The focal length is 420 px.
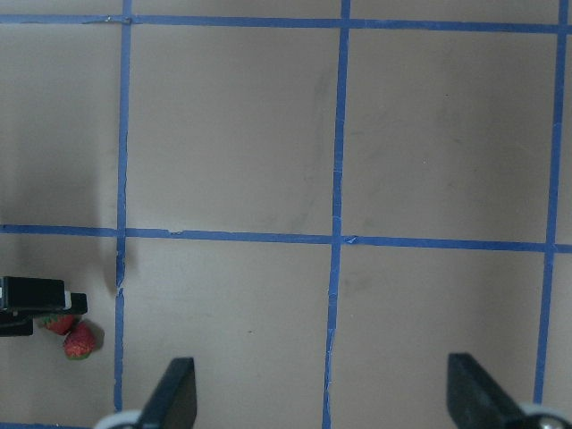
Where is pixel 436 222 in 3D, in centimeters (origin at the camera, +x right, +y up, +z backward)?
(16.7, -0.7, -46.3)

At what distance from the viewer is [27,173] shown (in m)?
0.47

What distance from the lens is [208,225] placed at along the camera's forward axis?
470mm

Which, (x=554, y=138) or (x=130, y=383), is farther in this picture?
(x=130, y=383)

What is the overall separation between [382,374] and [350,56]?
1.179 feet

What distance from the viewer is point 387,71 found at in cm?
45.5

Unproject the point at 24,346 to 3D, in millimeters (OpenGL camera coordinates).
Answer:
(-307, -153, -483)

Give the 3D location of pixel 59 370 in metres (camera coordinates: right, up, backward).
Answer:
(-0.267, -0.181, -0.484)

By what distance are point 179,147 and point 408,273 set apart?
0.29 m

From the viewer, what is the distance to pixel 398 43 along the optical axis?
1.484ft

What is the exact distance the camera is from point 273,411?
48.1cm

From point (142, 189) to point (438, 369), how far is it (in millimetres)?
393

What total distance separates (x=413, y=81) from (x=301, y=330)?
30.4 centimetres

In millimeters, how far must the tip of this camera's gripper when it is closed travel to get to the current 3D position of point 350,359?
337

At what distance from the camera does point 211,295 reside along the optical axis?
474 mm

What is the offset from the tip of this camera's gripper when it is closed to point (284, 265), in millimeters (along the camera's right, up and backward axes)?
(-15, 1, -310)

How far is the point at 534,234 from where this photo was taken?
46.1 cm

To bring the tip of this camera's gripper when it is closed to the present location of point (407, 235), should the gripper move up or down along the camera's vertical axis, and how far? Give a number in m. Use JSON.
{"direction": "up", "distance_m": 0.036}

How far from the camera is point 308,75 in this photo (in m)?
0.46

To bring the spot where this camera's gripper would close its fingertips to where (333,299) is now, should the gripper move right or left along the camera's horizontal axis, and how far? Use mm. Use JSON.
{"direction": "right", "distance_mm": 41}

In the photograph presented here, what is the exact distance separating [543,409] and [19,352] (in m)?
0.61

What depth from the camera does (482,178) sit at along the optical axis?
1.505 feet

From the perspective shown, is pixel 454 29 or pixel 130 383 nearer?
pixel 454 29

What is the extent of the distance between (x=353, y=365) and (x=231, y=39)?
1.285 feet
